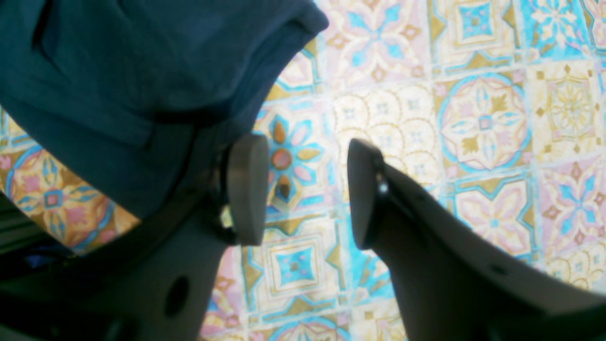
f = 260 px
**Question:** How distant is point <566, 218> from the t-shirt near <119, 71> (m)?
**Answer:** approximately 0.403 metres

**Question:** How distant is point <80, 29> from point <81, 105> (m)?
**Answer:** approximately 0.055 metres

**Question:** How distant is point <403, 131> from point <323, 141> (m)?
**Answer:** approximately 0.070 metres

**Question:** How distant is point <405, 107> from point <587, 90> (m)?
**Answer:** approximately 0.177 metres

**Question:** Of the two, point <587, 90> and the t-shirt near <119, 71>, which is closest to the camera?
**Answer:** the t-shirt near <119, 71>

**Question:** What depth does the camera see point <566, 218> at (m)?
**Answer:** approximately 0.237 metres

